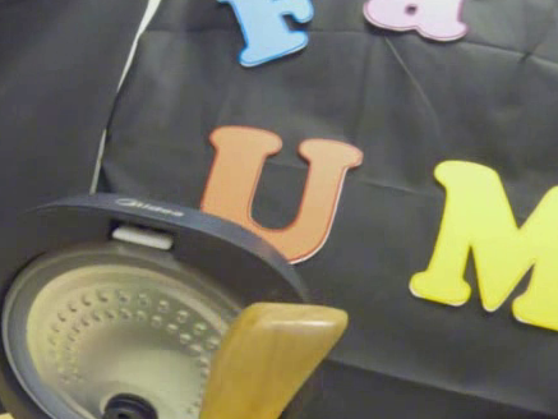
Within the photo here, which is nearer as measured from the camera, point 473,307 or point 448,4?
point 473,307

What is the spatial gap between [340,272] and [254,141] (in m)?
0.354

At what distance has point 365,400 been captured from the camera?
0.700m

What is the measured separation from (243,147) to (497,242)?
557mm

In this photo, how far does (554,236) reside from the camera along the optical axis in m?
0.688

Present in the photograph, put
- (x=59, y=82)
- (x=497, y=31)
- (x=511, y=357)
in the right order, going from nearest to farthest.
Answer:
1. (x=511, y=357)
2. (x=497, y=31)
3. (x=59, y=82)

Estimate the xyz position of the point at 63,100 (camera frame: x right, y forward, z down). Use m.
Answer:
(-0.533, 0.919, -0.338)

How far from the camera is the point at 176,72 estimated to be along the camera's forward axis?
94.3 cm

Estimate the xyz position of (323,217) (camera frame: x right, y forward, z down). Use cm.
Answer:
(8.7, 80.1, 1.7)

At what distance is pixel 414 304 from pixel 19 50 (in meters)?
1.100

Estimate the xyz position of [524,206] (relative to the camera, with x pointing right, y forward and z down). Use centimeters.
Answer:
(49.4, 72.2, -2.7)

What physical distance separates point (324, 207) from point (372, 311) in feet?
0.793

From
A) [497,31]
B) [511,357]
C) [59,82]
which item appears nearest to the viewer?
[511,357]

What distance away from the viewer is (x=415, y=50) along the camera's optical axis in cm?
83.0

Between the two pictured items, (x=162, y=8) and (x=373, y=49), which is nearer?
(x=373, y=49)

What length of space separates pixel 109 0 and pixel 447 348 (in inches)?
50.57

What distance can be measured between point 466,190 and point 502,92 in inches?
11.12

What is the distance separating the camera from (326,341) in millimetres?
106

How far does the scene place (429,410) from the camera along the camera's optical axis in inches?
26.15

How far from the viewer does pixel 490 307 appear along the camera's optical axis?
27.21 inches

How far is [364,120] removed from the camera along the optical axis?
2.714ft

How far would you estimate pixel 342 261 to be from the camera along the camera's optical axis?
77.3cm
